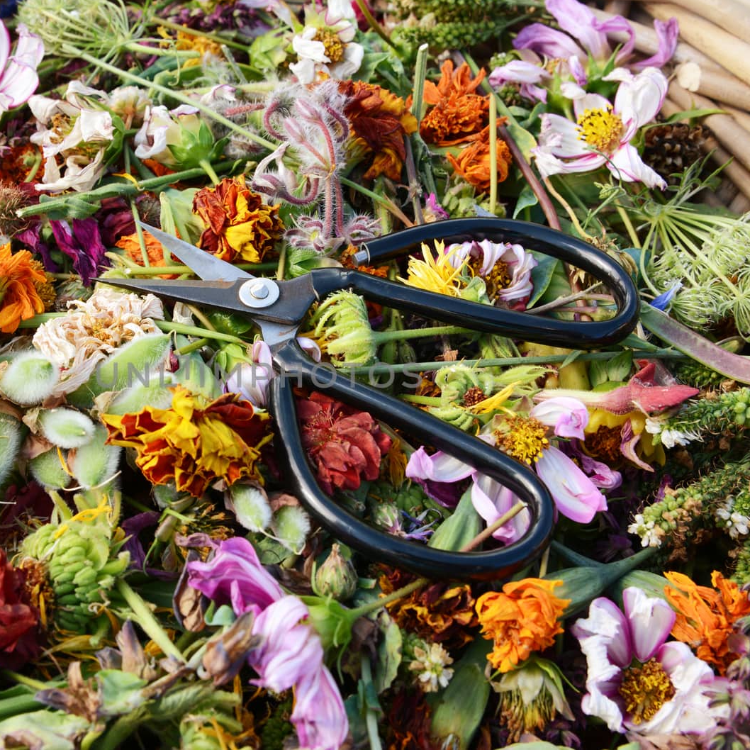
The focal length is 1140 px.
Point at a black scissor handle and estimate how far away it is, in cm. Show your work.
Location: (488, 312)
Edge pixels: (316, 269), (638, 301)
Size in the image = sqrt((638 - 316)**2 + (301 - 269)**2) = 324 px
Actual size ~ 11.5 cm
Depth = focal length * actual size / size in the image = 1140 * 11.5 / 324 = 40.5 cm
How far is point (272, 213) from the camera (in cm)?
42.2
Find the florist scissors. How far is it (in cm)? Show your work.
Location: (402, 417)
Edge pixels: (103, 281), (551, 503)
Size in the image = sqrt((551 - 103)**2 + (503 - 281)**2) = 500 px
Actual size ~ 17.4 cm
Depth = focal length * actual size / size in the image = 1140 * 17.4 / 500 = 39.7 cm
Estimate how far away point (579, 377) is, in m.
0.424
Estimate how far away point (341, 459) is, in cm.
37.4
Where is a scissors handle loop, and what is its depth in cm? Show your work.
Location: (410, 428)
Edge pixels: (271, 392), (532, 560)
Size in the image = sqrt((532 - 271)**2 + (560 - 392)**2) = 310 px
Actual size ~ 10.1 cm
Depth = focal length * actual size / size in the image = 1140 * 10.1 / 310 = 37.1 cm
